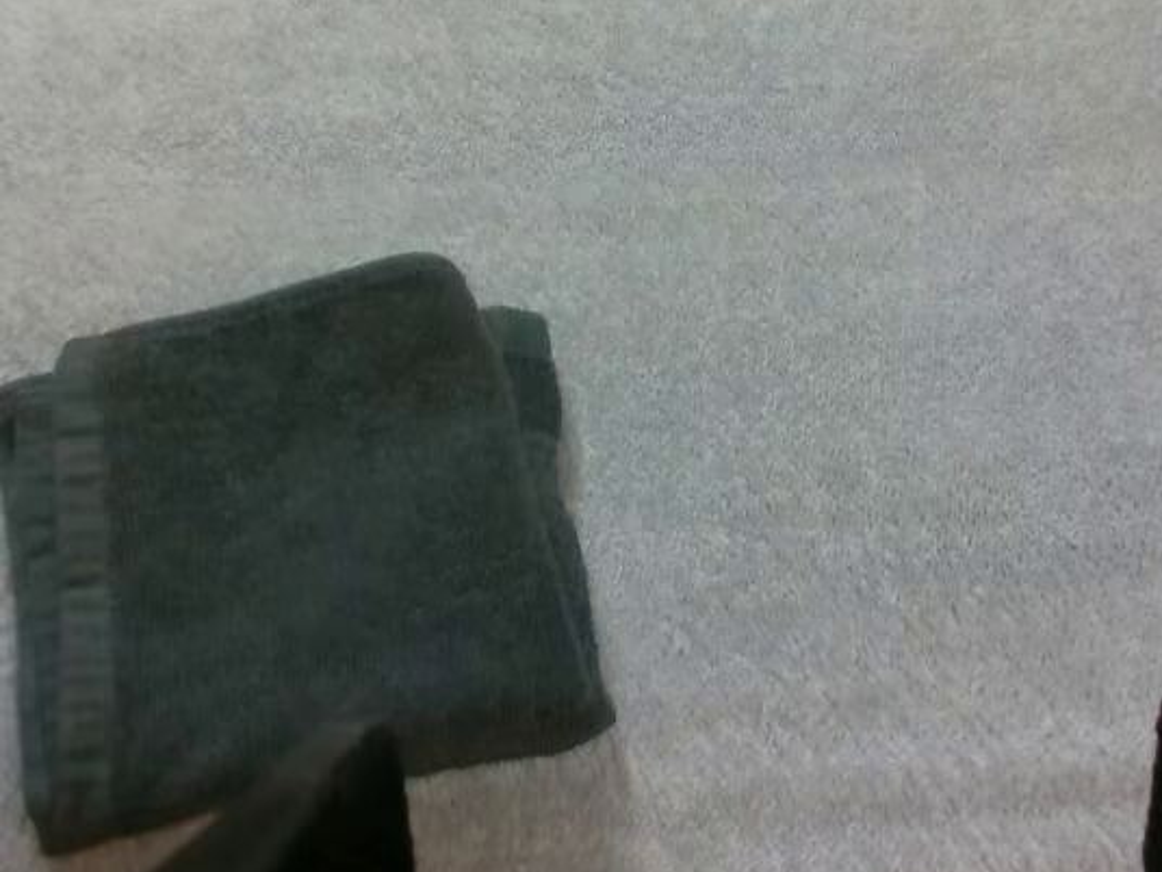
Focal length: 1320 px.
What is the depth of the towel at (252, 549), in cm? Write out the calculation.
Actual span ~ 15.3 cm
Endpoints: (15, 598), (555, 488)
Span in pixels = sqrt((555 - 15)**2 + (598 - 488)**2) = 551 px
Distance = focal length * actual span / span in pixels = 1320 * 15.3 / 551 = 36.7 cm
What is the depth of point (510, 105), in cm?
48.3
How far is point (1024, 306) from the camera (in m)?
0.471
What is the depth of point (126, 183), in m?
0.452
